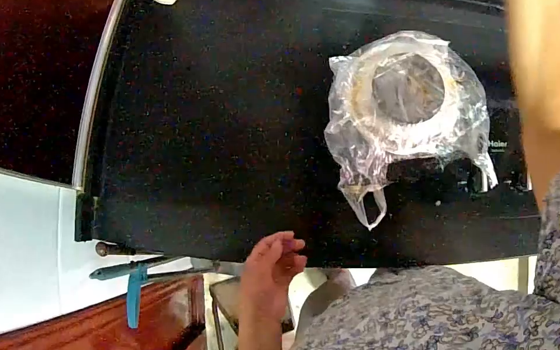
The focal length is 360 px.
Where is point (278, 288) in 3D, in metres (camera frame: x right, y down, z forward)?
(-0.008, 0.151, 0.465)

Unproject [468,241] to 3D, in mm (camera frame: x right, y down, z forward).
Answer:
(354, 139, 620)

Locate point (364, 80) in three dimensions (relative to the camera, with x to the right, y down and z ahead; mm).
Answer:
(149, -169, 616)

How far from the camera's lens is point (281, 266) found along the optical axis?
466mm

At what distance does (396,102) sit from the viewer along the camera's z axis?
23.22 inches

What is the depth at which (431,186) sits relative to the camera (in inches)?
24.80

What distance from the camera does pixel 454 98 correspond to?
2.020 feet

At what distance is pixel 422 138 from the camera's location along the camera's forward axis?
610mm

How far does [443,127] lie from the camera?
0.612 metres

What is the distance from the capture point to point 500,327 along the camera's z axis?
0.198 meters

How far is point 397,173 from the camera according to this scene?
0.637m

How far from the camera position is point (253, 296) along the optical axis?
44.2 centimetres
